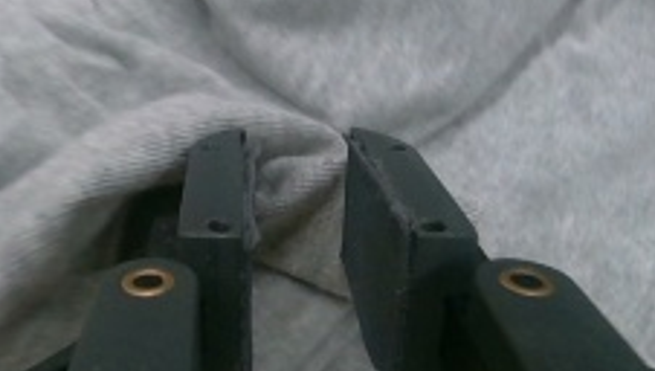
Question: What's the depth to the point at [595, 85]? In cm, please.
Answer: Approximately 20.8 centimeters.

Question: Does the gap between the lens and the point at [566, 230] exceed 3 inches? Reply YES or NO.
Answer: YES.

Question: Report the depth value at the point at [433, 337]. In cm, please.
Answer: Approximately 8.3 centimeters.

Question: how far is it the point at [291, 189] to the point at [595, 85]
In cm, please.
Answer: Approximately 12.2 centimeters.

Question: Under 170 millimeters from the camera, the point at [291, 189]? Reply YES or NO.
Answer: YES.

